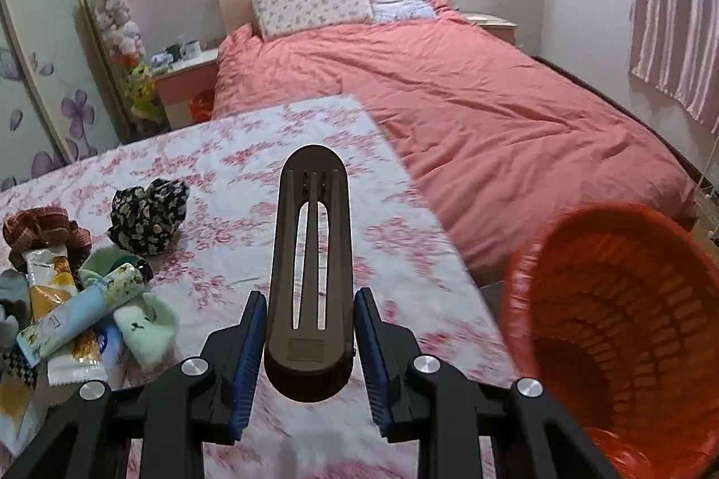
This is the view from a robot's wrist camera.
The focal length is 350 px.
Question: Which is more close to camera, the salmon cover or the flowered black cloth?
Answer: The flowered black cloth sits closer.

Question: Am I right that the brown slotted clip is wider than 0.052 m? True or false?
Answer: False

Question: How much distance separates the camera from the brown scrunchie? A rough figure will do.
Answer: 0.22 m.

